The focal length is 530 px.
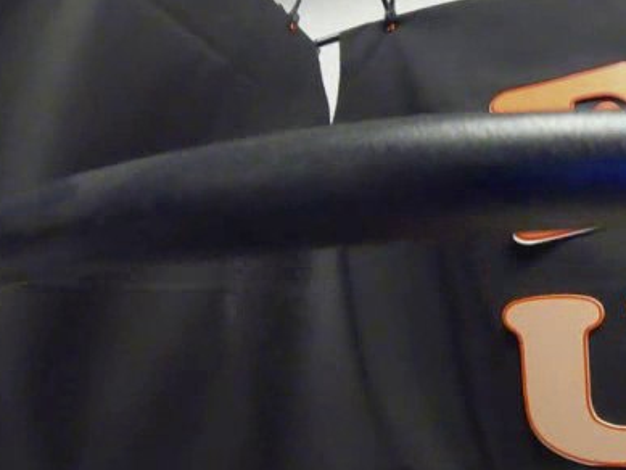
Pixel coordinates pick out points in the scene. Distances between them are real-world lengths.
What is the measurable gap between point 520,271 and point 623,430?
30.7 cm

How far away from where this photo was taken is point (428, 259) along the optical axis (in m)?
0.863

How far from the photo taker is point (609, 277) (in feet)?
2.001

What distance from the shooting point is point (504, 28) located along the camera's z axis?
878mm

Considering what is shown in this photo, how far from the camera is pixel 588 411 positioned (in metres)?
0.598

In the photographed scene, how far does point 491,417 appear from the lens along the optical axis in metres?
0.721

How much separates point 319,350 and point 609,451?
1.562 ft

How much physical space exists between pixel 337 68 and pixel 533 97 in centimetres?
47.3

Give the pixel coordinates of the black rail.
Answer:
(510, 168)

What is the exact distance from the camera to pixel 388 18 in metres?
1.060

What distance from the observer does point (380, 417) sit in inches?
31.95

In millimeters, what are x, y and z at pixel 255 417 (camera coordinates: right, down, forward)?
(-95, 268, 663)

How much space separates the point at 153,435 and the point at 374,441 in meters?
0.419

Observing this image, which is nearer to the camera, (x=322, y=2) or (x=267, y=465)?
(x=267, y=465)

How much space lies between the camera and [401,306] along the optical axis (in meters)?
0.850

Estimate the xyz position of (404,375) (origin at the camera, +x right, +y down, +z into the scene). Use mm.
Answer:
(143, 263, 816)

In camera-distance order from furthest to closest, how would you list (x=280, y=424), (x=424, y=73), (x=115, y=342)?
(x=424, y=73), (x=280, y=424), (x=115, y=342)

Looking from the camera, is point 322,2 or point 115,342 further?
point 322,2
